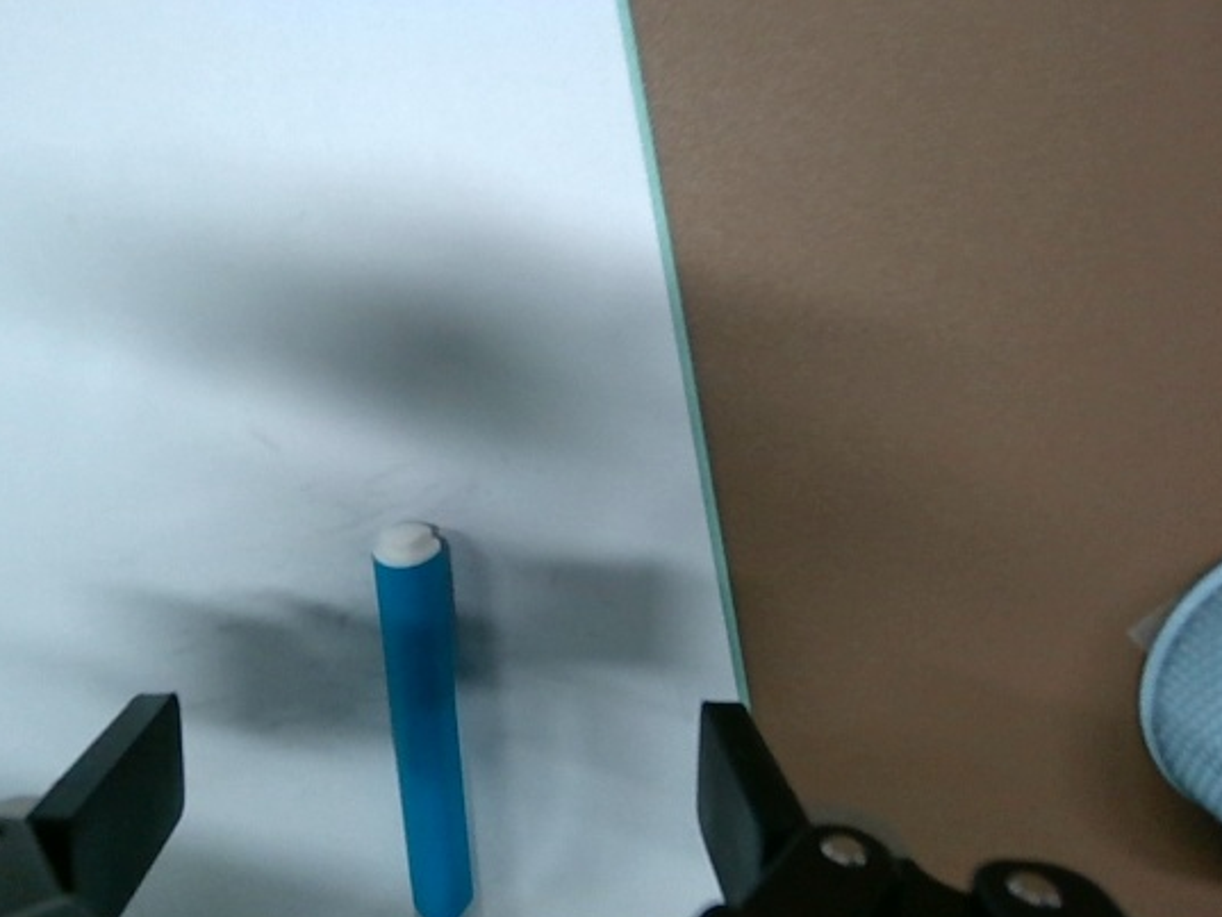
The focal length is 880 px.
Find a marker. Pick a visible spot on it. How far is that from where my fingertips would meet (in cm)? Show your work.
Where the fingertips would meet: at (448, 722), depth: about 16.4 cm
Marker: at (422, 740), depth: about 20.5 cm
Forward = object depth - fingertip depth = 20.5 - 16.4 = 4.1 cm
Right of the fingertips: about -0.9 cm
Down from the fingertips: about 1.9 cm
Distance = sqrt(forward^2 + right^2 + down^2) = sqrt(4.1^2 + (-0.9)^2 + 1.9^2) = 4.6 cm
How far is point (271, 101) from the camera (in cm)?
18.7
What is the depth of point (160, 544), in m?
0.206
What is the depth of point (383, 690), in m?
0.215
